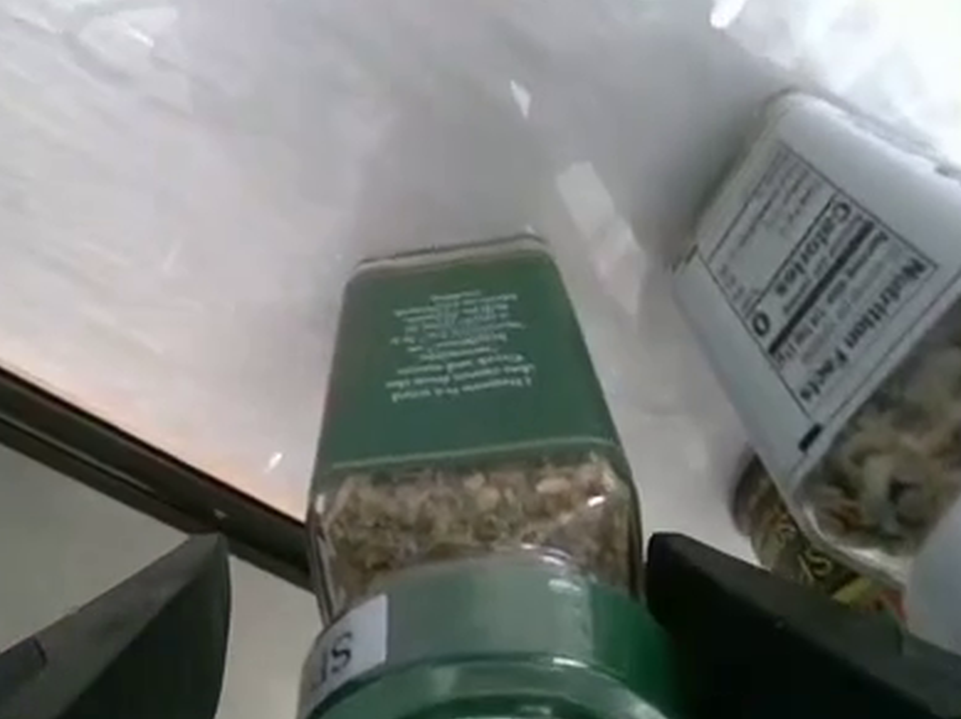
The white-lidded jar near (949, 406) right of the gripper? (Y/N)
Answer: Y.
